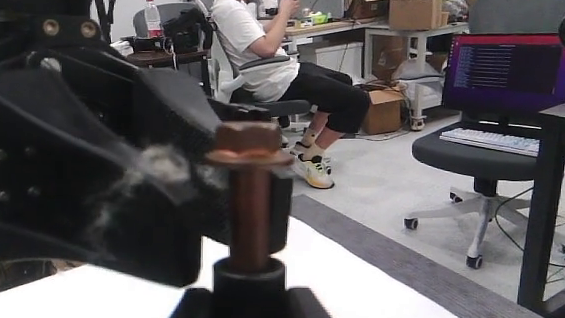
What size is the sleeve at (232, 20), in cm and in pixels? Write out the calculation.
Actual span ~ 24.3 cm
Edge pixels: (219, 4), (252, 43)
Span in pixels = sqrt((252 - 219)**2 + (43 - 4)**2) = 51 px
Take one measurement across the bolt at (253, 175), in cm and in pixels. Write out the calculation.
Actual span ~ 2.8 cm
Edge pixels: (242, 122), (268, 247)
Span in pixels = sqrt((268 - 242)**2 + (247 - 122)**2) = 128 px
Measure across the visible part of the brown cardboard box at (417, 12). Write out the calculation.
Actual span ~ 32.2 cm
Edge pixels: (389, 12), (441, 12)
Span in pixels = 441 - 389 = 52 px
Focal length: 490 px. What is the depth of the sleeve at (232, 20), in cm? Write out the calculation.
Distance = focal length * actual span / span in pixels = 490 * 24.3 / 51 = 233.5 cm
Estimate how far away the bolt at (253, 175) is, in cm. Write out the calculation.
Distance = focal length * actual span / span in pixels = 490 * 2.8 / 128 = 10.7 cm
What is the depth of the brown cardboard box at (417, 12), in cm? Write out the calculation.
Distance = focal length * actual span / span in pixels = 490 * 32.2 / 52 = 303.4 cm
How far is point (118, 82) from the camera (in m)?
0.167
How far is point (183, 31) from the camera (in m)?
2.046
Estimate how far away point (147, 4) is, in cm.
219.8
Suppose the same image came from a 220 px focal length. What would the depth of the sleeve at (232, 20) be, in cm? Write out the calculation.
Distance = focal length * actual span / span in pixels = 220 * 24.3 / 51 = 104.8 cm
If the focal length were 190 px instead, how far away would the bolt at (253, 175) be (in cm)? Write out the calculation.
Distance = focal length * actual span / span in pixels = 190 * 2.8 / 128 = 4.2 cm
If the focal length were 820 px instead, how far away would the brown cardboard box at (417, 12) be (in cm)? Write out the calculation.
Distance = focal length * actual span / span in pixels = 820 * 32.2 / 52 = 507.8 cm
